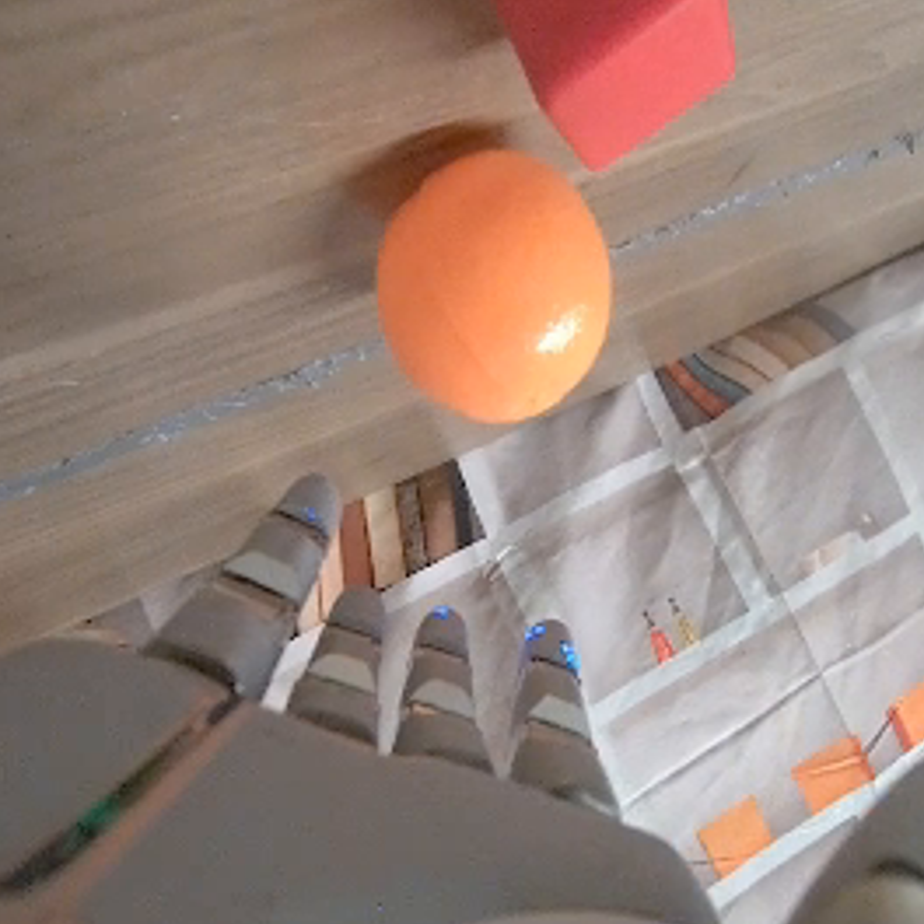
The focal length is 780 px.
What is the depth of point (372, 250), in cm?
26.2
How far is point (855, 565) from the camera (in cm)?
65.9
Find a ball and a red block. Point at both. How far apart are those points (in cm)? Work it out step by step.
Ball: at (495, 278), depth ≈ 21.4 cm
Red block: at (600, 12), depth ≈ 15.1 cm
Difference in the image plane ≈ 3.6 cm
Depth difference = 21.4 − 15.1 = 6.3 cm
Distance = √(difference in the image plane² + depth difference²) = √(3.6² + 6.3²) = 7.3 cm
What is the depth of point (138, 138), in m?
0.171
